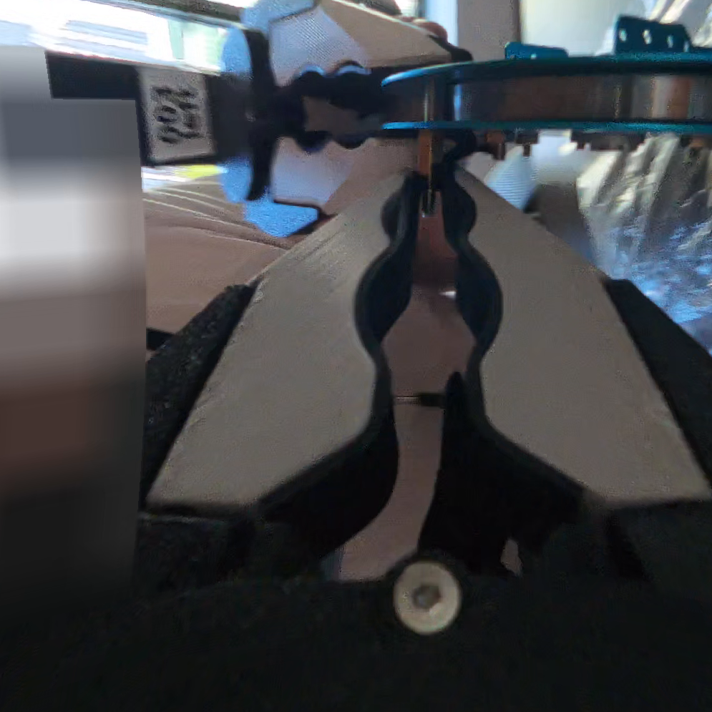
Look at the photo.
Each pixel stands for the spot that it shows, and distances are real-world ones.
Operator: What distance separates point (515, 157) from point (231, 591)?
Robot: Roughly 12.9 inches.
Operator: Depth estimate for point (478, 406), please.
Robot: Roughly 3.0 inches.
Operator: Which is nearer to the camera, would you say: point (486, 464) or point (515, 157)?
Robot: Point (486, 464).
Operator: From point (182, 11), how far is point (486, 464)?
Robot: Roughly 87.1 inches.
Operator: Which has the larger depth value, point (182, 11) or point (350, 113)?
Robot: Point (182, 11).
Operator: From the camera's point of view, is point (231, 591) or point (561, 184) farther away?
Robot: Point (561, 184).
